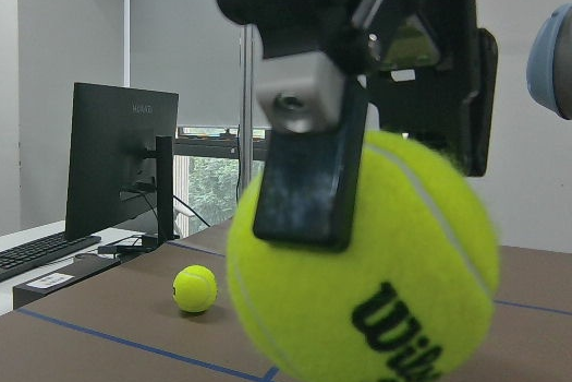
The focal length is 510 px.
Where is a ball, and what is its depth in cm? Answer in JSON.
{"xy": [367, 322], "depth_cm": 12.5}
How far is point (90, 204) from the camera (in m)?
1.04
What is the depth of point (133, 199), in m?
1.21
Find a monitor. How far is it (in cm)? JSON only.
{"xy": [122, 126], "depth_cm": 114.1}
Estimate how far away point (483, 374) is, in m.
0.58
